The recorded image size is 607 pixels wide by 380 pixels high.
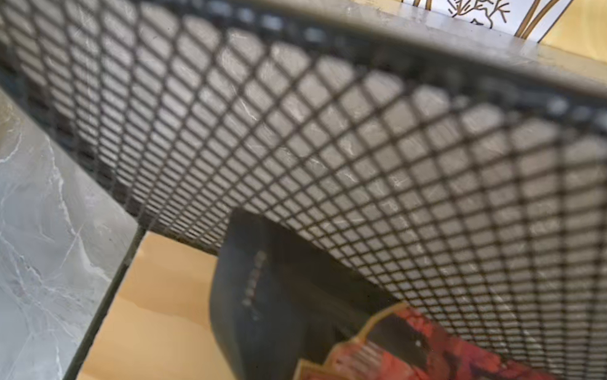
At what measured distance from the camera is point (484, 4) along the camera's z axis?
1.160ft

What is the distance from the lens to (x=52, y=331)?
260mm

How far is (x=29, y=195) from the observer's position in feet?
0.958

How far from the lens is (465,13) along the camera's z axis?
0.363 meters

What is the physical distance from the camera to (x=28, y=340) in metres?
0.258

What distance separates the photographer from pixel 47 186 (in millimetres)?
294

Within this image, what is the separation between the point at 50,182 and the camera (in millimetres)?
295

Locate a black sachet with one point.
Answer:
(261, 297)

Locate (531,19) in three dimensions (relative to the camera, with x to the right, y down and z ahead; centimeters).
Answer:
(18.5, -12.8, 34.8)

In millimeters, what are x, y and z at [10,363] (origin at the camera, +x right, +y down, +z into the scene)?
(-185, 102, 254)

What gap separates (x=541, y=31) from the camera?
0.351 m
